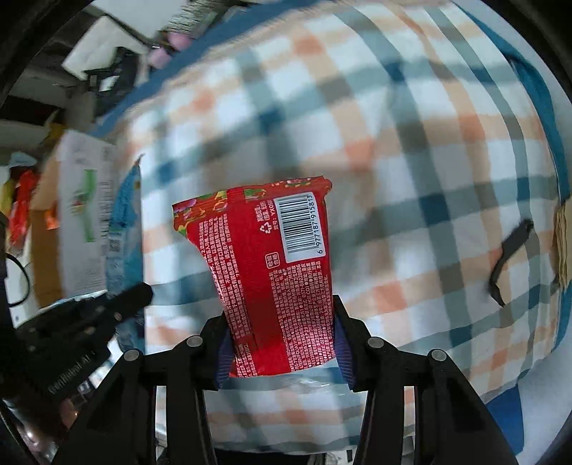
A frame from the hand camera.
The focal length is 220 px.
Q: In this picture, how far from the camera is the red snack packet located at column 272, row 272?
A: Around 81 mm.
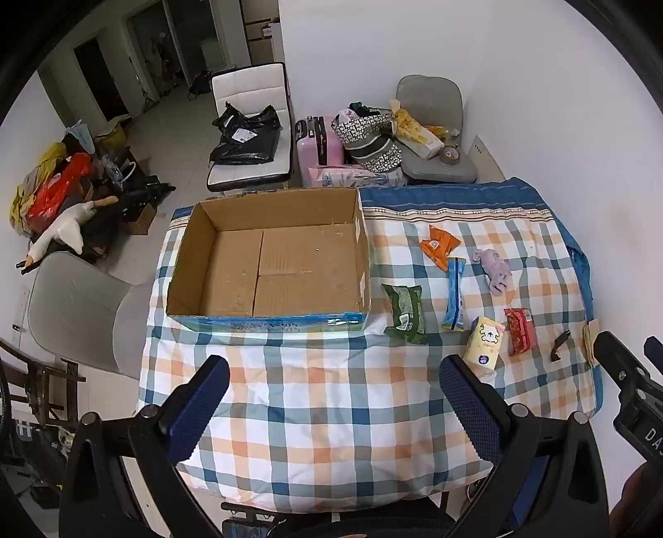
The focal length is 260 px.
Q: In this picture, how far from the camera is the green pack located at column 404, row 308?
A: Around 427 mm.
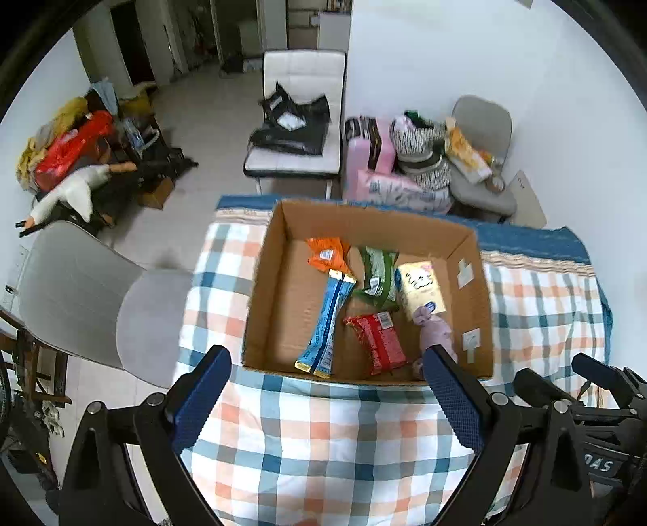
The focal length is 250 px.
Q: In this picture, how far from the camera is the green packet located at column 378, row 275?
A: Around 380 mm.
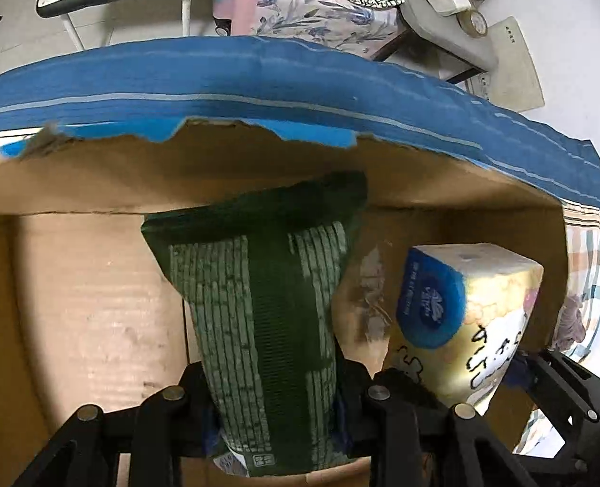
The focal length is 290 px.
Q: In this picture, how far from the camera is the floral pack located at column 309, row 13?
A: Around 620 mm.
